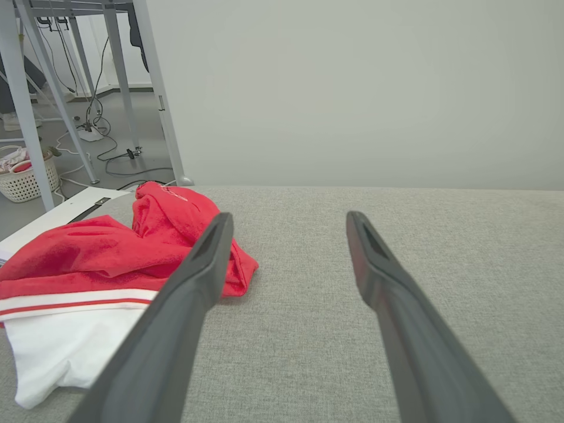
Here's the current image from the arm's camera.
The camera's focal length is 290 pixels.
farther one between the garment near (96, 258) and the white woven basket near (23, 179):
white woven basket
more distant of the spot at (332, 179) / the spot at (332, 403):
spot at (332, 179)
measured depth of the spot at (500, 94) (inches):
21.5
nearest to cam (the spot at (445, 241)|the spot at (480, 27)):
spot at (445, 241)
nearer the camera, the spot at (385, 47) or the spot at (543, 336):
spot at (543, 336)
